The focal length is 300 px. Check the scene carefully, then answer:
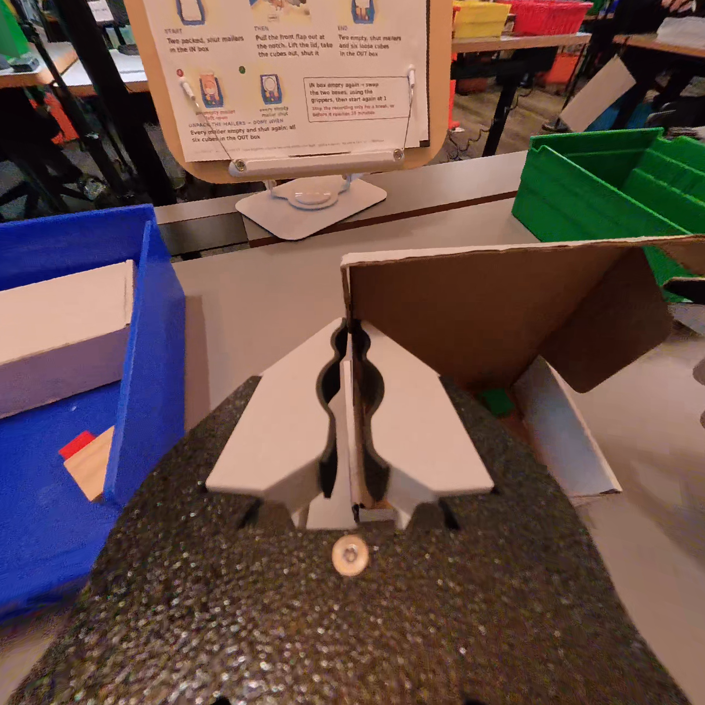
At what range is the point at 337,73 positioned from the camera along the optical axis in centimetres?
33.5

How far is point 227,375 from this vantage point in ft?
0.945

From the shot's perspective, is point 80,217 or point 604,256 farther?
point 80,217

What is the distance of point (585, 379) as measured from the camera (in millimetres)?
176

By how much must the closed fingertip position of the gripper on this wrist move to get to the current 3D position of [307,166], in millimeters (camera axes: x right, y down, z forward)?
(-54, -206, 198)

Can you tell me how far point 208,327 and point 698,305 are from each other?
0.370 metres

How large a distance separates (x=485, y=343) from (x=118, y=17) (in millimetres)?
2702

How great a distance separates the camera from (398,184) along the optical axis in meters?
0.554

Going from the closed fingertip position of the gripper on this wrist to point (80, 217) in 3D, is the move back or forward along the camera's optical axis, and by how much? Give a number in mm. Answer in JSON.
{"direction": "forward", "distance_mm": 125}

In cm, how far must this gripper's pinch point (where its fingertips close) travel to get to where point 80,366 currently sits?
25.5

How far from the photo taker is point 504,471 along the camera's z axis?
0.068 m

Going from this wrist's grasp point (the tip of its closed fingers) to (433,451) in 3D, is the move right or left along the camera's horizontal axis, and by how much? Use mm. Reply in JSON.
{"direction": "right", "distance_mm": 20}

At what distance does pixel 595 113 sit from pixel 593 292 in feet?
11.685

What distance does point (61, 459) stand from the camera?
23.4 centimetres

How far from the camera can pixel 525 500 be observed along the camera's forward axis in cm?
6.2

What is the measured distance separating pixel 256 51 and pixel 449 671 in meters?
0.469

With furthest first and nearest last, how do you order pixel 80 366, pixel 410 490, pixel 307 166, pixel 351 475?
pixel 307 166 > pixel 80 366 > pixel 351 475 > pixel 410 490

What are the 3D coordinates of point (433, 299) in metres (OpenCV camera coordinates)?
(0.044, -0.028, 0.158)

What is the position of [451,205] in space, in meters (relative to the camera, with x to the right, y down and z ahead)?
(0.171, -0.253, 0.509)

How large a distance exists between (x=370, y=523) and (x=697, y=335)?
15.74 inches

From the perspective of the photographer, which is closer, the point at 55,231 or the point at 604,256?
the point at 604,256

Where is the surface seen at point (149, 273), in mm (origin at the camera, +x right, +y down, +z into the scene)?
(-160, -62, 234)

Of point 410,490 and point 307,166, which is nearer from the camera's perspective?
point 410,490

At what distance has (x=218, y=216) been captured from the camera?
1.572 feet

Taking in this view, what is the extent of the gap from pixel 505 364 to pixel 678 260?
10.8 cm

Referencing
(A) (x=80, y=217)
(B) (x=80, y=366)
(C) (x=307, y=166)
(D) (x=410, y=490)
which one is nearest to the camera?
(D) (x=410, y=490)

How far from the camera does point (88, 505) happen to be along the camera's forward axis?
0.214m
